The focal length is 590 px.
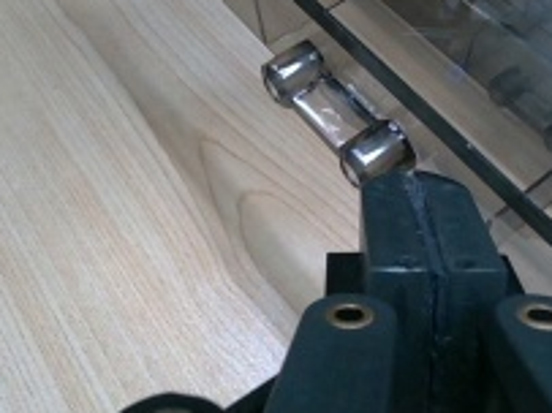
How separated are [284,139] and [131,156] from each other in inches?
2.07

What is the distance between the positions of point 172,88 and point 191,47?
0.021m

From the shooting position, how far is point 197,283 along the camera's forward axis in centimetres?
18.5

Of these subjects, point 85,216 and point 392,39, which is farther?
point 392,39

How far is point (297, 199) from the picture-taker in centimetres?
19.7

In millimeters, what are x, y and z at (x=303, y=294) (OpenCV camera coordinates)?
(9, 27, 180)

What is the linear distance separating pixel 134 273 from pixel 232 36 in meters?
0.104

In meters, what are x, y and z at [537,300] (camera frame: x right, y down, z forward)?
(0.033, 0.012, 0.071)

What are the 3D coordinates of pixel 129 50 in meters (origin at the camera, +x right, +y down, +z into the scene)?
(-0.056, -0.061, 0.238)

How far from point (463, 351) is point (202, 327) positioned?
0.370 ft

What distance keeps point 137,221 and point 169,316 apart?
3.5 centimetres

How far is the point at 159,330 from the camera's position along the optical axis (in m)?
0.179

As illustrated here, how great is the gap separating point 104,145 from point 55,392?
0.084 metres

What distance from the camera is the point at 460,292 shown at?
0.245ft

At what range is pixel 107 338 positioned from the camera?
0.180 meters

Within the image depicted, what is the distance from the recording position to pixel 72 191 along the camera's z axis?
20.7 centimetres

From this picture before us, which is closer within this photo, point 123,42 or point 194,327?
point 194,327

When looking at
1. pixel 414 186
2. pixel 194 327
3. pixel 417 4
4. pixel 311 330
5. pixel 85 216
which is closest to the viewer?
pixel 311 330

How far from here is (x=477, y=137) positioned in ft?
0.661

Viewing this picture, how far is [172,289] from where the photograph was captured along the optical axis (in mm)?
185

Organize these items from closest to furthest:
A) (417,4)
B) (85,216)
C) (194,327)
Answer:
(194,327) < (85,216) < (417,4)

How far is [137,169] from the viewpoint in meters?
0.209

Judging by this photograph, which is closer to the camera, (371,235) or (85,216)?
(371,235)
